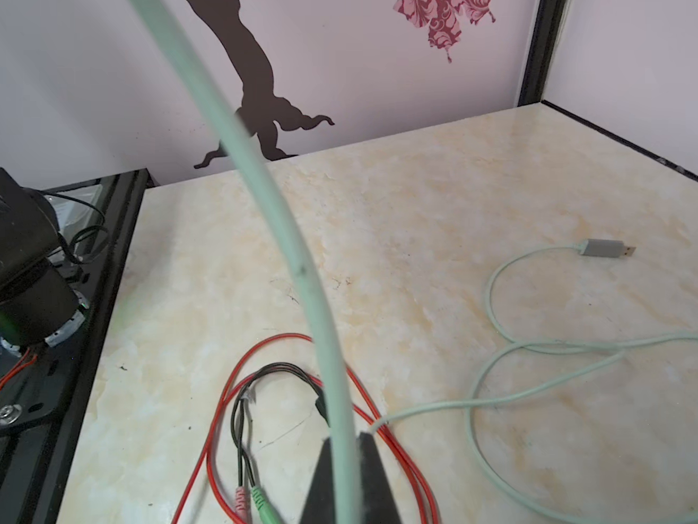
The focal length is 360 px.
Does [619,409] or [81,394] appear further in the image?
[81,394]

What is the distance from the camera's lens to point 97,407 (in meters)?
0.297

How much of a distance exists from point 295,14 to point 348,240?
350 millimetres

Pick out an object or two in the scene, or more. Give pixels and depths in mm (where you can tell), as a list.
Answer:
- grey USB plug (605, 248): 366 mm
- pale green cable (332, 334)

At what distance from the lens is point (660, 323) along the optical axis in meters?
0.310

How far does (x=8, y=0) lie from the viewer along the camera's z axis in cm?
43.1

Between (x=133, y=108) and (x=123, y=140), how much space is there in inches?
2.13

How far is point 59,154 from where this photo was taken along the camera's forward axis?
55.0 centimetres

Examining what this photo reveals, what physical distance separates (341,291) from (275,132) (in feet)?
1.226

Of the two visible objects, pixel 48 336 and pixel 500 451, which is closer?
pixel 500 451

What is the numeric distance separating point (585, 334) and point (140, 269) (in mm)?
459

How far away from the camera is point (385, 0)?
0.547 m

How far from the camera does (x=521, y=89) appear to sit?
0.697m

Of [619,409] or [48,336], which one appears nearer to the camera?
[619,409]

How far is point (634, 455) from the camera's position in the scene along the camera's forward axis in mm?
242

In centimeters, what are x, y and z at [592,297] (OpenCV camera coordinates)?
(22.7, 3.0, 33.5)

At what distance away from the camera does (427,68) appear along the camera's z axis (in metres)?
0.627

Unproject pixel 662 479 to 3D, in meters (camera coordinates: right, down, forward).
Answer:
(0.199, 0.129, 0.232)
